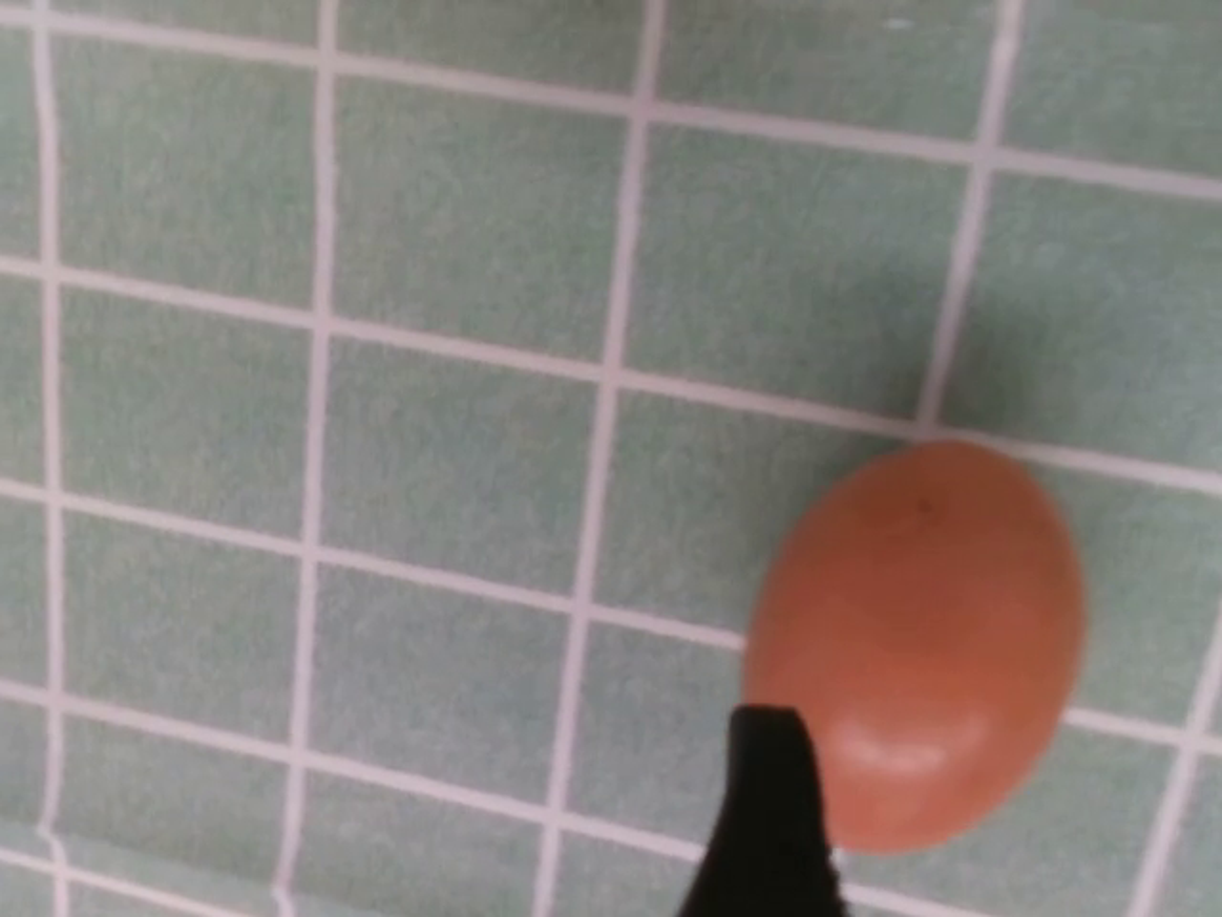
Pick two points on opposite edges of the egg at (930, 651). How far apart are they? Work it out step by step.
True size: about 4.4 cm
Edge pixels: (831, 491), (1014, 787)
Size in pixels = sqrt((1014 - 831)^2 + (787 - 491)^2) = 348 px
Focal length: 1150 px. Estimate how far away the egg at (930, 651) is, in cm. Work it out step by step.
Distance = focal length * true size / size in pixels = 1150 * 4.4 / 348 = 14.5 cm
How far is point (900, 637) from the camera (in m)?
0.14
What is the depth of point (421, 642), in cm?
19.9
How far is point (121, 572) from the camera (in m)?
0.21
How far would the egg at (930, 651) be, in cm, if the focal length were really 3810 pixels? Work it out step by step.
Distance = focal length * true size / size in pixels = 3810 * 4.4 / 348 = 48.2 cm
